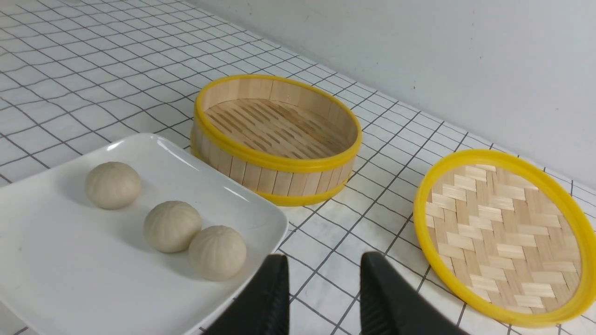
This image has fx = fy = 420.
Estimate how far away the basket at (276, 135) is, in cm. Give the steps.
Real size ≈ 22.3 cm
Edge pixels: (201, 91), (349, 176)
Size in pixels = sqrt((349 - 201)^2 + (176 - 91)^2) = 171 px
Distance = focal length * real size / size in pixels = 420 * 22.3 / 171 = 54.8 cm
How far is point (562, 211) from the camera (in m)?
0.51
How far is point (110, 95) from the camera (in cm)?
62.1
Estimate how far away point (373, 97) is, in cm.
82.2
